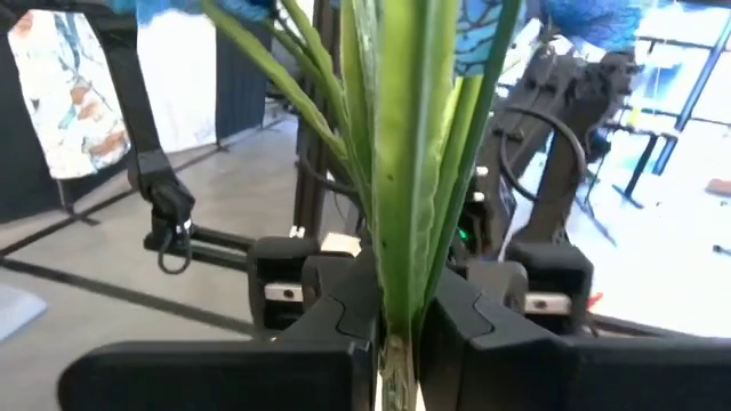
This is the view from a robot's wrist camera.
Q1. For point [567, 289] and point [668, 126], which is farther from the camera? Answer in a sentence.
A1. Between point [567, 289] and point [668, 126], the one lying at greater depth is point [668, 126].

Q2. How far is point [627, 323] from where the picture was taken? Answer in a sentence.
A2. Measured from the camera, point [627, 323] is 1.96 meters away.

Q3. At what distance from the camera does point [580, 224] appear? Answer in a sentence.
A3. Point [580, 224] is at a depth of 3.08 meters.

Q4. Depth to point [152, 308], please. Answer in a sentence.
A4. The distance from the camera to point [152, 308] is 1.58 meters.

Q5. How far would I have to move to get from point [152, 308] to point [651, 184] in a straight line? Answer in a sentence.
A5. The estimated distance from point [651, 184] to point [152, 308] is 4.66 meters.

